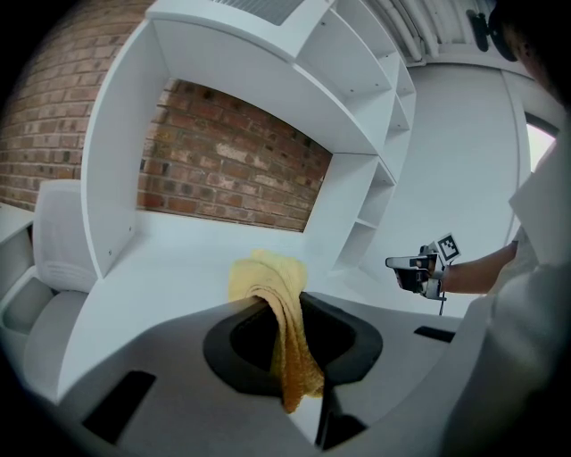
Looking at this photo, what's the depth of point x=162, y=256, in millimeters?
287 millimeters
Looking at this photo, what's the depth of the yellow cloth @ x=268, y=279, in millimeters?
101 millimeters
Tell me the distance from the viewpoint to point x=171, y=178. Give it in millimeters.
374 millimeters
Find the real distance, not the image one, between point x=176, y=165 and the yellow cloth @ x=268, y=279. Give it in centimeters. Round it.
52 centimeters
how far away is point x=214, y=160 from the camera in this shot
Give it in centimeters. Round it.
43 centimeters
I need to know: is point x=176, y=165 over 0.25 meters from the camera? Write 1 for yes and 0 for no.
1
